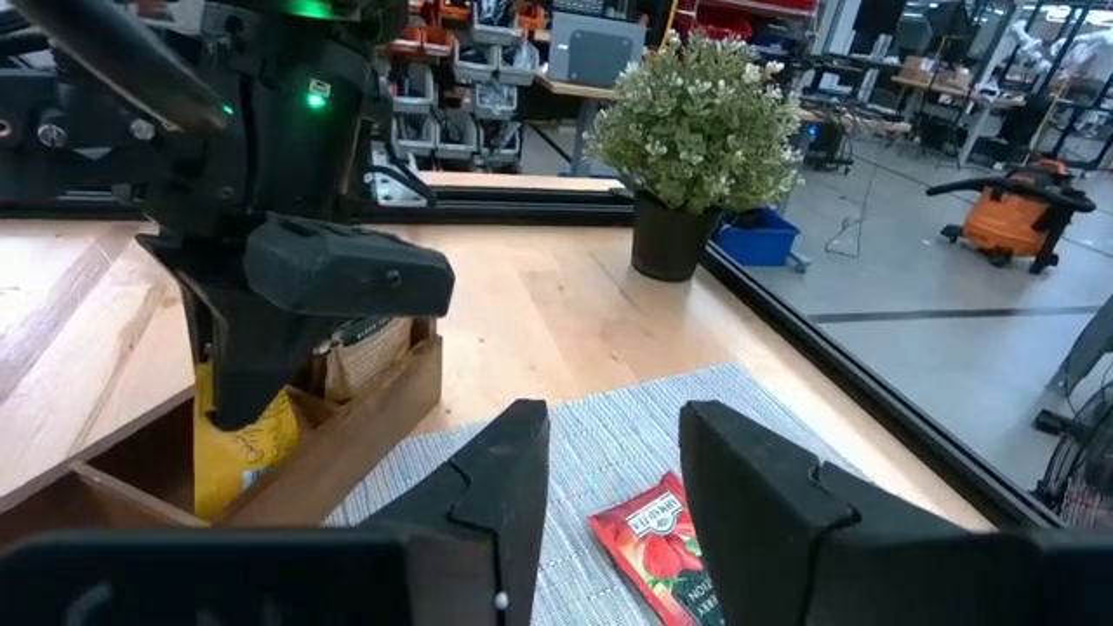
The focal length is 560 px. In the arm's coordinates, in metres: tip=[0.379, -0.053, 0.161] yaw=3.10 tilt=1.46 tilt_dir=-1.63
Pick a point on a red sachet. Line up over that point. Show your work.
Red sachet: at (670, 532)
Where the gripper would land: below the picture
Gap right in the picture ≈ 0.063 m
Gap up in the picture ≈ 0.113 m
Picture right, in the arm's axes = (cos(yaw), sin(yaw)) = (cos(3.10), sin(3.10)) = (-0.999, 0.042)
Picture up, in the arm's axes = (-sin(yaw), cos(yaw)) = (-0.042, -0.999)
Move = gap right × picture right + gap up × picture up = 0.063 × (-0.999, 0.042) + 0.113 × (-0.042, -0.999) = (-0.068, -0.110) m
New position = tip + move = (0.379, -0.053) + (-0.068, -0.110) = (0.311, -0.163) m
Distance to move = √((-0.068)² + (-0.110)²) = 0.129 m
Lined up to begin with (within 0.02 m)? 0.129 ≥ 0.02, so no
